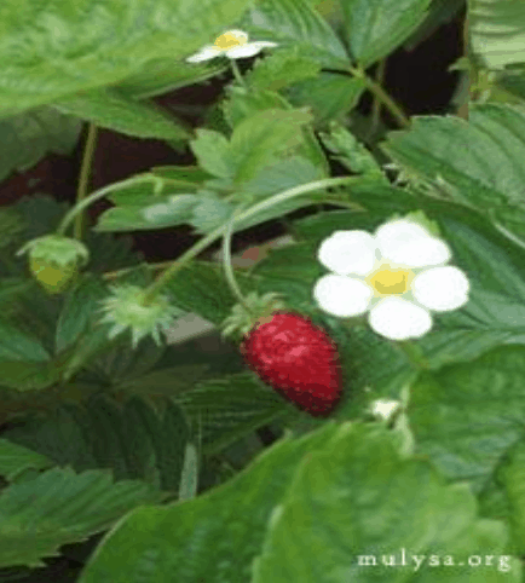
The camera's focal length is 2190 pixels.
<question>How much distance lies between the red strawberry at x=295, y=361 and the green stem at x=236, y=220, point to point?
(A) 7 cm
(B) 4 cm
(C) 1 cm
(D) 2 cm</question>
<answer>D</answer>
<question>What is the direct line distance between the point at x=28, y=138 and the small white flower at x=390, y=278?
(A) 6 cm
(B) 13 cm
(C) 9 cm</question>
<answer>B</answer>
<question>Please tell me the depth of the red strawberry at x=295, y=361 as seen from the camera.
(A) 13 cm
(B) 26 cm</question>
<answer>B</answer>
<question>How far off is the green leaf at x=113, y=438 from the unripe green strawberry at x=55, y=260?
(A) 4 cm
(B) 2 cm</question>
<answer>A</answer>
<question>For this image, determine the depth of the unripe green strawberry at x=55, y=260.
(A) 54 cm
(B) 28 cm</question>
<answer>B</answer>
<question>In the actual world, the point at x=340, y=467 is how far from the point at x=192, y=298?
(A) 14 cm
(B) 8 cm</question>
<answer>B</answer>
